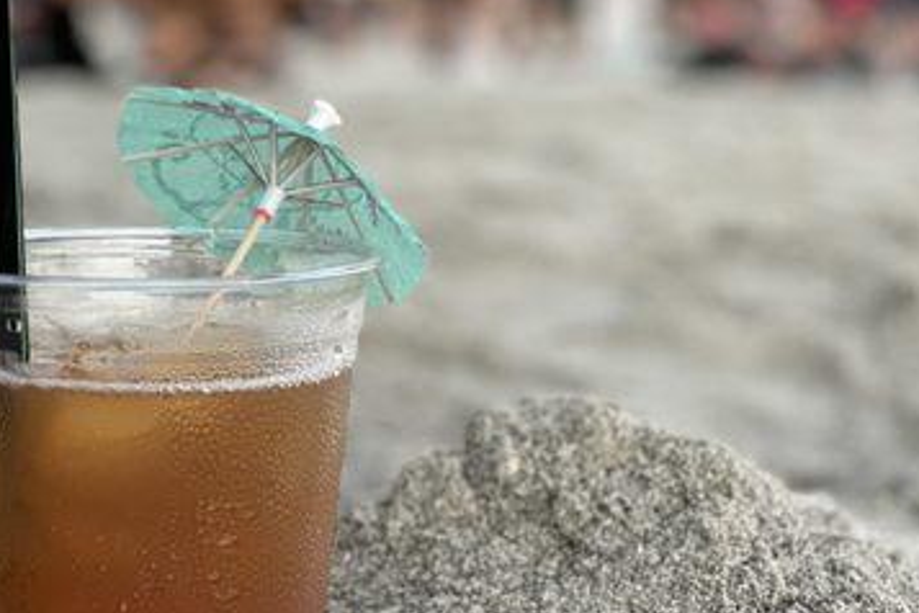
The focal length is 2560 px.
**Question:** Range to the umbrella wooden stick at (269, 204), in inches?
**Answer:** 20.1 in

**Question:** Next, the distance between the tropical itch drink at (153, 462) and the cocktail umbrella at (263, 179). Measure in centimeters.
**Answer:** 6.6 cm

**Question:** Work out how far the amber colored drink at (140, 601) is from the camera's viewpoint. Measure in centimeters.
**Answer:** 50.0 cm

